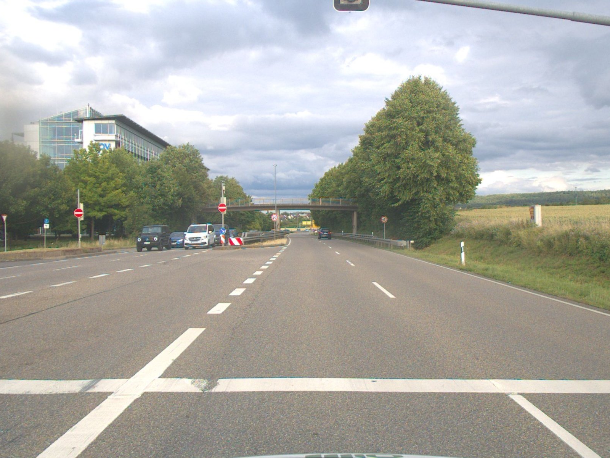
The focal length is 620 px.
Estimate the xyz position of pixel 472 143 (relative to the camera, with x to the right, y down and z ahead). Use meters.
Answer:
(13.91, -6.77, 50.68)

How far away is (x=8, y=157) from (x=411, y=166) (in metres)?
37.8

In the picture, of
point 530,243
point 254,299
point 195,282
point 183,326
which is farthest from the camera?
point 530,243

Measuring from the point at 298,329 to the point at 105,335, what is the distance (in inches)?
109

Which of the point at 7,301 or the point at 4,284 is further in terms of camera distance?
the point at 4,284

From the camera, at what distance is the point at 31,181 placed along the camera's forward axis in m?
57.9

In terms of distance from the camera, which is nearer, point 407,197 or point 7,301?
point 7,301

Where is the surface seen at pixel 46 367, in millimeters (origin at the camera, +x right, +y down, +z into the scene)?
(-2830, 1445, 6825)

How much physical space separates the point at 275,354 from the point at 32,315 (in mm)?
5595

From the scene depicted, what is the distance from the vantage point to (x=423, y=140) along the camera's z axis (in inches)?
1940

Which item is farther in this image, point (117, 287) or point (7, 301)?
point (117, 287)

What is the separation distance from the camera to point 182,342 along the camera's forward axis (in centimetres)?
833

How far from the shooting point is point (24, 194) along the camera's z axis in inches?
2274

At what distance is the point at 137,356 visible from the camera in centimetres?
744

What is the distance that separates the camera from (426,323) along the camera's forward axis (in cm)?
989

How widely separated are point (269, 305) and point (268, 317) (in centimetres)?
182

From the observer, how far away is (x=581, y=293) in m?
15.0

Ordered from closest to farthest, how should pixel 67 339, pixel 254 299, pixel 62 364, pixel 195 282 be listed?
1. pixel 62 364
2. pixel 67 339
3. pixel 254 299
4. pixel 195 282

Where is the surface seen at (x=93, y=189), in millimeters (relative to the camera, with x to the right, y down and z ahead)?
(-26673, -4695, 78244)

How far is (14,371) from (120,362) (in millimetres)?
1082

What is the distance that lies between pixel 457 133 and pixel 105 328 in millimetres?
43561

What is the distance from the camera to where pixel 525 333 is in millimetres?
9044

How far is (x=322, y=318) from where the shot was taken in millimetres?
10476
